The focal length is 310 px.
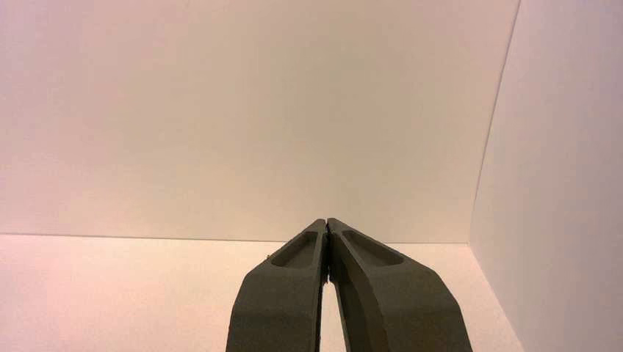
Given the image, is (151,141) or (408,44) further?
(151,141)

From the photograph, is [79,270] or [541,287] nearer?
[541,287]

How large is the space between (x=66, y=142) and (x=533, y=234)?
661 millimetres

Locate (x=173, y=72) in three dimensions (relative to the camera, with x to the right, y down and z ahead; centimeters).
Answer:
(-18.7, -13.9, 42.5)

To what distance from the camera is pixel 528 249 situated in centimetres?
35.4

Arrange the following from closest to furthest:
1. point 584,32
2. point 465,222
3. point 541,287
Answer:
1. point 584,32
2. point 541,287
3. point 465,222

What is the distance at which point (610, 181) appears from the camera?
0.256 m

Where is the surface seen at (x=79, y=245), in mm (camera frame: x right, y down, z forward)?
(-421, 131, 567)

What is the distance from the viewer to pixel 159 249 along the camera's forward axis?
544 millimetres

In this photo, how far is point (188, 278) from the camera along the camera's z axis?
483mm

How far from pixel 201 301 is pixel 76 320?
0.556 ft

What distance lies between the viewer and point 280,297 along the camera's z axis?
73 mm

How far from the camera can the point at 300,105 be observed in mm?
427

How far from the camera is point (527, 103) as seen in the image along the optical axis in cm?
35.0

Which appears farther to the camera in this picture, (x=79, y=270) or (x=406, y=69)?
(x=79, y=270)

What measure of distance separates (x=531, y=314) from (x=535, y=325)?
11mm

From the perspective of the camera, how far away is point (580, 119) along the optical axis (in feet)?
0.927

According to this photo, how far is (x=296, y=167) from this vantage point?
470 millimetres

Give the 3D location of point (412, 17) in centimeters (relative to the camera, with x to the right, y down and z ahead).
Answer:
(12.3, -18.8, 37.2)

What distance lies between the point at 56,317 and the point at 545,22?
0.709 m

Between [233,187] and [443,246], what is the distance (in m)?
0.348

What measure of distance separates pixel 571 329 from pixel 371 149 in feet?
0.947

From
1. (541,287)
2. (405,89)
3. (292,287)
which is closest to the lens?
(292,287)
